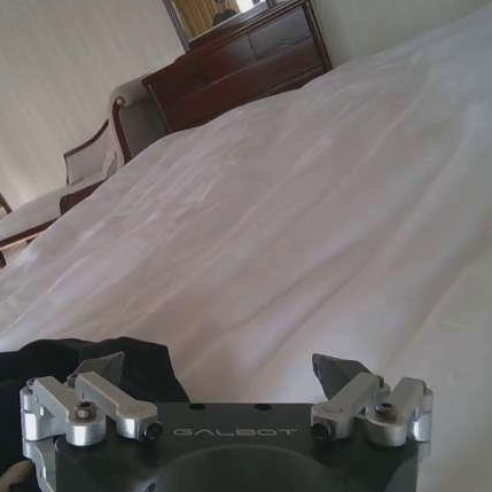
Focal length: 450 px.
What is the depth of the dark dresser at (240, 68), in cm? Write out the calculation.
True span ≈ 112.0 cm
Endpoints: (159, 108), (319, 30)
Span in the image = √((319 - 159)² + (108 - 30)²) = 178 px
Depth = focal length × true span / span in the image = 450 × 112.0 / 178 = 283.1 cm
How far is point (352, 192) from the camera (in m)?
0.494
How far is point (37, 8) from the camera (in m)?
3.409
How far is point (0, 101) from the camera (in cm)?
388.4
